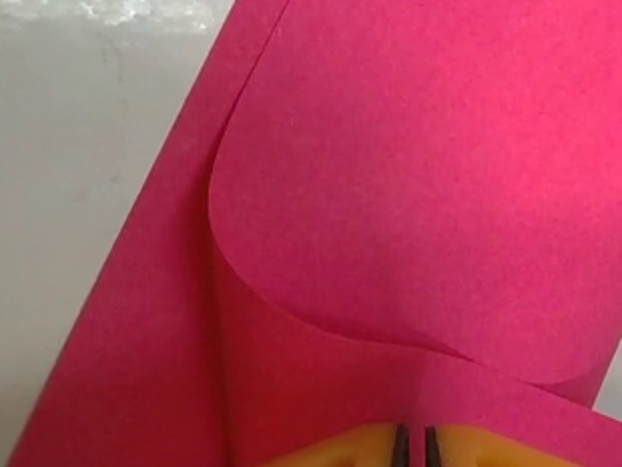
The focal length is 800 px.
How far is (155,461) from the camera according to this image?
2.99 inches

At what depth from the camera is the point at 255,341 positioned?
0.255ft

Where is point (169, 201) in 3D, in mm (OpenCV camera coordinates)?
(-12, -3, 69)

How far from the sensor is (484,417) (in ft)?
0.342

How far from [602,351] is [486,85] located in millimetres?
61

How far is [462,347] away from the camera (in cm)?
10.2

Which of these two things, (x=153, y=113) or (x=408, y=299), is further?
(x=408, y=299)

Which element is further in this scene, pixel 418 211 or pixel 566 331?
pixel 566 331

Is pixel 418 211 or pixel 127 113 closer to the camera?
pixel 127 113

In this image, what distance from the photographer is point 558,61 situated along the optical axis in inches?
3.85

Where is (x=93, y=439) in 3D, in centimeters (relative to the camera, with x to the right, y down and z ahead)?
(-1.8, 1.7, 7.1)

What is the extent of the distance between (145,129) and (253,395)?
0.096 ft

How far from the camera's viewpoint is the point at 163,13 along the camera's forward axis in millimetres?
63

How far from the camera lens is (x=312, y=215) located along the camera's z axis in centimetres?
7.9

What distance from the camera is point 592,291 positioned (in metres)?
0.121

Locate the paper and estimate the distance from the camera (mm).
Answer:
(530, 47), 93 mm

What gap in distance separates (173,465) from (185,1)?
0.042 m

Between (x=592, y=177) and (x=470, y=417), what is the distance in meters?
0.039
